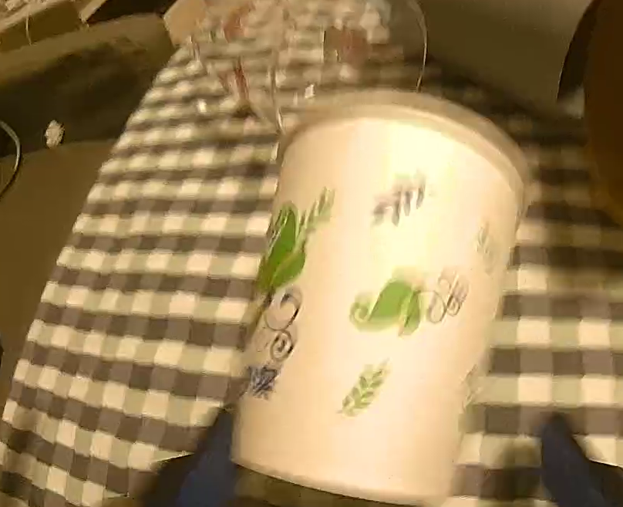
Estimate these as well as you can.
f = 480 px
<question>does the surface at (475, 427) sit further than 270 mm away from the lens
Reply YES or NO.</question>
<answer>NO</answer>
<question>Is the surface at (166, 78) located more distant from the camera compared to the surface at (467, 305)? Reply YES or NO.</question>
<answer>YES</answer>
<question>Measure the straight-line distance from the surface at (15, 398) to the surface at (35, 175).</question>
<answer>approx. 601 mm</answer>
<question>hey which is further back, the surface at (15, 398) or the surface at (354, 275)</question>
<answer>the surface at (15, 398)</answer>
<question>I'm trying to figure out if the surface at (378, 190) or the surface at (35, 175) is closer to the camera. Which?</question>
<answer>the surface at (378, 190)</answer>
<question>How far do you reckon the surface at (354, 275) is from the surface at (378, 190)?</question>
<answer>approx. 18 mm</answer>
